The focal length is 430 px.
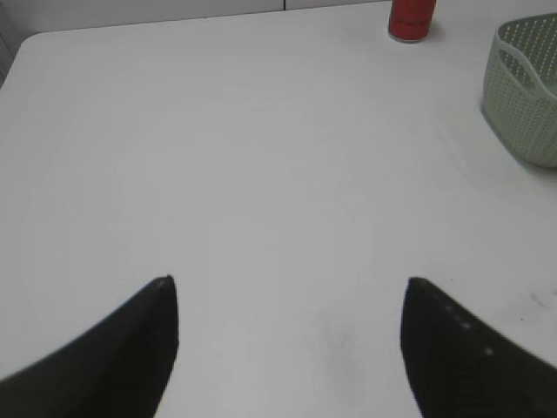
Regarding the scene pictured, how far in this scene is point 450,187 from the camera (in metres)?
0.432

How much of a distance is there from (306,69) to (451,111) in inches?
7.27

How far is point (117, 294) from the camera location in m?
0.354

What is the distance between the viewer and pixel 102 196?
1.371 ft

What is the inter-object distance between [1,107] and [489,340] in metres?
0.563

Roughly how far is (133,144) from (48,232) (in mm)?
126

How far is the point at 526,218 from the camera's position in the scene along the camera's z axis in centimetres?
40.9

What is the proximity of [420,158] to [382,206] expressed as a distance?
84 millimetres

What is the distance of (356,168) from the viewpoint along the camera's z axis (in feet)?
1.461

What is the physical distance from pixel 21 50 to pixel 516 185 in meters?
0.622

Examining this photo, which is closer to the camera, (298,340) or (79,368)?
(79,368)

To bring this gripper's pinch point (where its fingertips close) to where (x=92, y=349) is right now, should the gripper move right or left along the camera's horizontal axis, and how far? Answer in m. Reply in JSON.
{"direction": "left", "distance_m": 0.037}

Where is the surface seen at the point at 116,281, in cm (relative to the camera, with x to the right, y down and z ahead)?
(-13.6, 7.3, 36.2)

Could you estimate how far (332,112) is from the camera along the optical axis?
0.500m

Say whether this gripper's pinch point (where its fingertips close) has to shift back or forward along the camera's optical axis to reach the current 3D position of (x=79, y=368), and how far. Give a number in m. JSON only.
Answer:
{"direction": "back", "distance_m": 0.046}

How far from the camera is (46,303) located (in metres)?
0.348

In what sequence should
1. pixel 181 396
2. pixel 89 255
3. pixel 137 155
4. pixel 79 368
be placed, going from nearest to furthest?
pixel 79 368 → pixel 181 396 → pixel 89 255 → pixel 137 155

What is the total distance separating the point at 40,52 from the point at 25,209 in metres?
0.268

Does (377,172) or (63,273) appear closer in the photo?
(63,273)

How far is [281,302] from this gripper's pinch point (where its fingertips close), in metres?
0.239

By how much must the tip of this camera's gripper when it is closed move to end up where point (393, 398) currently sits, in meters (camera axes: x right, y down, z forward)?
(0.080, 0.113, 0.187)

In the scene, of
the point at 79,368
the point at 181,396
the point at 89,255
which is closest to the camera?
the point at 79,368

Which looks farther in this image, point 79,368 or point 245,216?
point 245,216

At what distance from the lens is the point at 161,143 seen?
0.465 metres

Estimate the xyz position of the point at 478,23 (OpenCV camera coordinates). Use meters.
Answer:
(0.292, -0.251, 0.632)

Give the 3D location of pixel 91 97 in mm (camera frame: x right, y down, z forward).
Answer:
(-222, -116, 512)

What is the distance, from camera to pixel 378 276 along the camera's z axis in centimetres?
36.8
